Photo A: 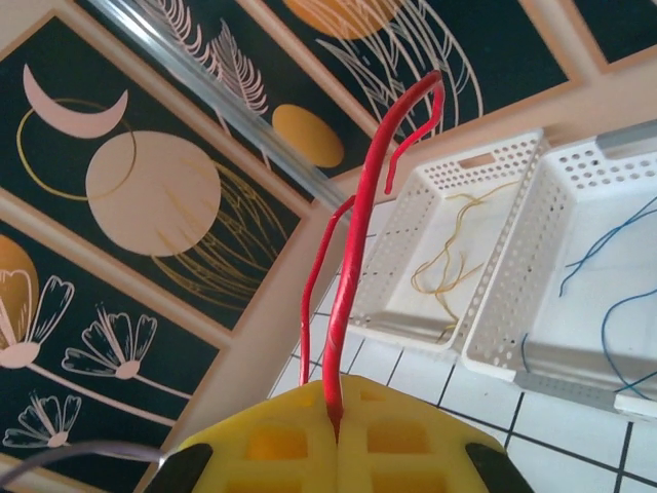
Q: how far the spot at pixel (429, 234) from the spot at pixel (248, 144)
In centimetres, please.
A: 46.1 centimetres
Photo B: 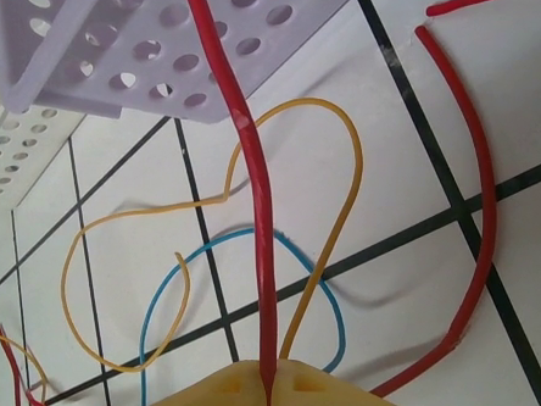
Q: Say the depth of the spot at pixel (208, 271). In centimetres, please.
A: 19.7 centimetres
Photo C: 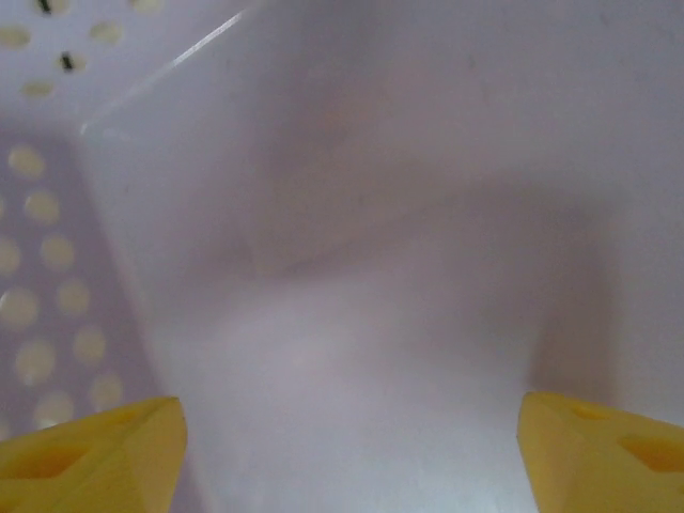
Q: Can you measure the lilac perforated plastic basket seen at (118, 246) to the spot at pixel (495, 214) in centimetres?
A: 11.7 centimetres
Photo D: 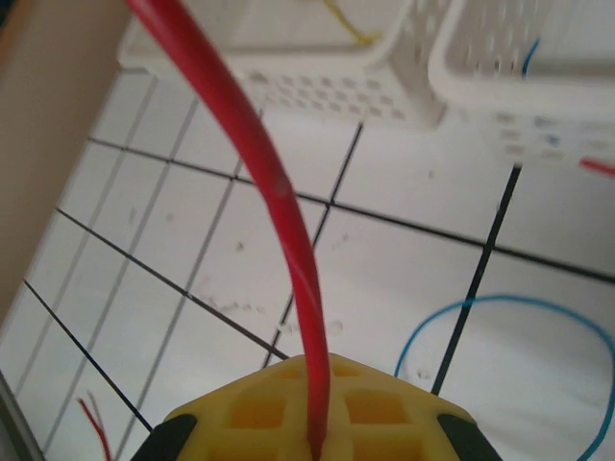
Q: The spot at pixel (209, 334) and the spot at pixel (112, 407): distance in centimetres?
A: 12.2 centimetres
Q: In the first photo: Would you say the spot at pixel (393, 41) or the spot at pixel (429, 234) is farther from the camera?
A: The spot at pixel (429, 234)
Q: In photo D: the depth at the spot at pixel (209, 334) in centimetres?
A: 27.5 centimetres
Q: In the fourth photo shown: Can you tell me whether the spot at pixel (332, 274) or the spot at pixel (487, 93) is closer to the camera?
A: The spot at pixel (487, 93)
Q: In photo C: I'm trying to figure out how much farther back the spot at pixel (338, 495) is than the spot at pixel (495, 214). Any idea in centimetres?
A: 2.1 centimetres
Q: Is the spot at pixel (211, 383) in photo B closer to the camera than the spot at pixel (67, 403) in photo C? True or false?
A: True
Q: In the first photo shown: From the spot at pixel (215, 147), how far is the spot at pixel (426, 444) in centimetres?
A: 88.6 centimetres
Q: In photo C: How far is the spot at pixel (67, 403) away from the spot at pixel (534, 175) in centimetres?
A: 13.0 centimetres
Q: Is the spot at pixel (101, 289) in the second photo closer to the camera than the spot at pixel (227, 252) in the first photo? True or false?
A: True
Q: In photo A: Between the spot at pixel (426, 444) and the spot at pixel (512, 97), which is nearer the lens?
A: The spot at pixel (426, 444)
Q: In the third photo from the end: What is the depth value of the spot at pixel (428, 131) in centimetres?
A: 13.8 centimetres
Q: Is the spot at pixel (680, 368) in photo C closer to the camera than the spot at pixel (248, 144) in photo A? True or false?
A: True
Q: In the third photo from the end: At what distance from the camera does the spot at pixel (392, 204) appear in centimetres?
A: 14.4 centimetres
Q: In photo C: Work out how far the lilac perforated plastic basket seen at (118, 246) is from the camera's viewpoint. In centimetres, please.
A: 13.9 centimetres
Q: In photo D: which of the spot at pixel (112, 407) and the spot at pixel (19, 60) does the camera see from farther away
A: The spot at pixel (19, 60)
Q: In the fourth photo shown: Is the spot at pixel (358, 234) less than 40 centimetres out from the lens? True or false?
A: True
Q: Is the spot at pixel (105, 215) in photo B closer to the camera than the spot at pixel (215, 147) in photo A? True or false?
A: True
